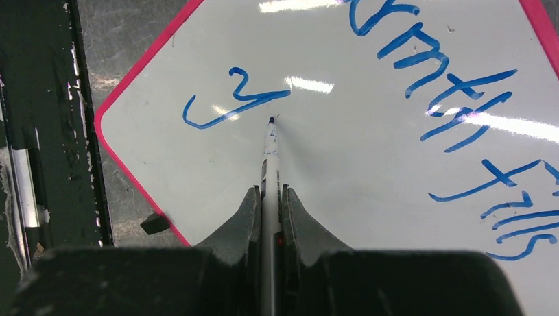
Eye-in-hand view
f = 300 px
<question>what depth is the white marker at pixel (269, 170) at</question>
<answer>14.9 centimeters</answer>
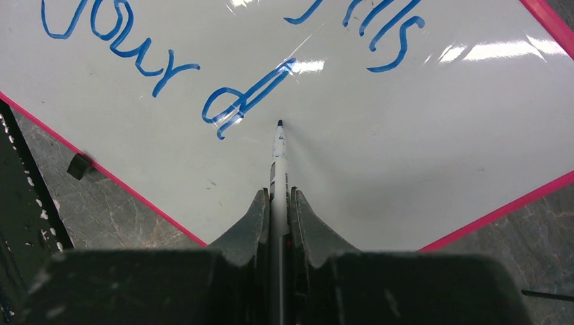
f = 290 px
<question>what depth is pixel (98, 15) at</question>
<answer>18.1 centimeters</answer>
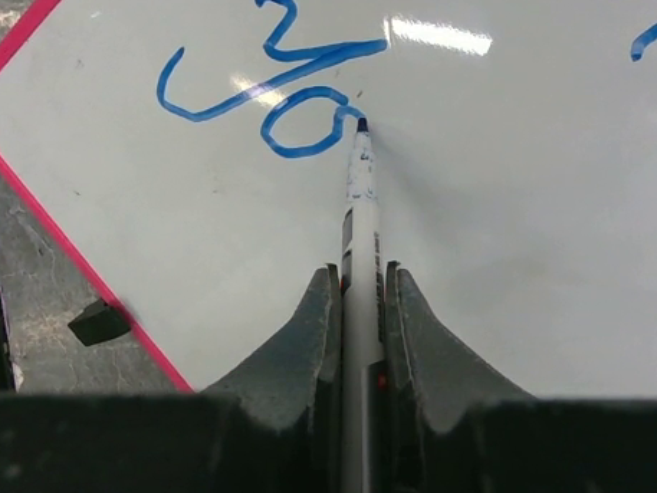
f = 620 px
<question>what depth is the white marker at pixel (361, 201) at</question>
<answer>15.5 centimeters</answer>
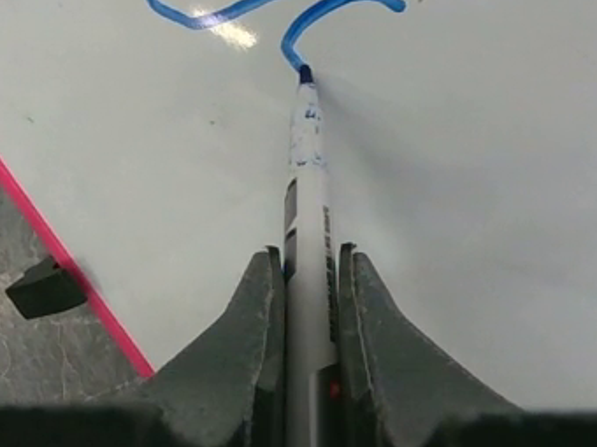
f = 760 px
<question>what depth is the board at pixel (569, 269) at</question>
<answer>17.7 centimeters</answer>
